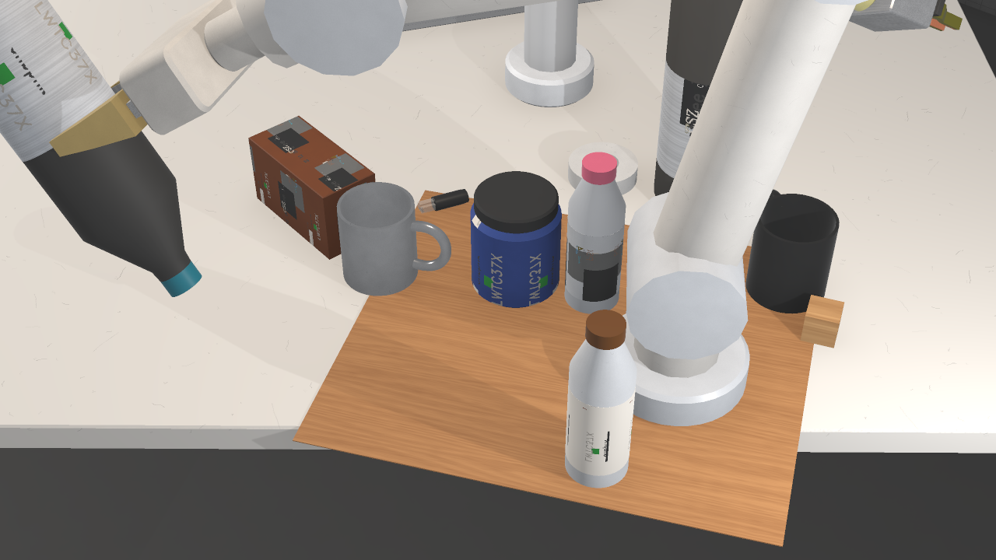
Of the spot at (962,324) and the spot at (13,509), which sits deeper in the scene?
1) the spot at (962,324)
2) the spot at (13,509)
2) the spot at (13,509)
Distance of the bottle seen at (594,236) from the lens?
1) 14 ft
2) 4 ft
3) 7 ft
2) 4 ft
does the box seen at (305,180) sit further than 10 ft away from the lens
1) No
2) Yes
1) No
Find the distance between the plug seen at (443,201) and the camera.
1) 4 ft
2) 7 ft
1) 4 ft
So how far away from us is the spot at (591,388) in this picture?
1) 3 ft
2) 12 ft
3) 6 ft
1) 3 ft
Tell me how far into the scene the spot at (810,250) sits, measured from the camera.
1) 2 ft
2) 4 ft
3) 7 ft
2) 4 ft
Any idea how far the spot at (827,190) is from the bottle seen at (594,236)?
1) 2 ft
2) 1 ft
2) 1 ft
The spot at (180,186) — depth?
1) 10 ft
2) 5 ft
2) 5 ft
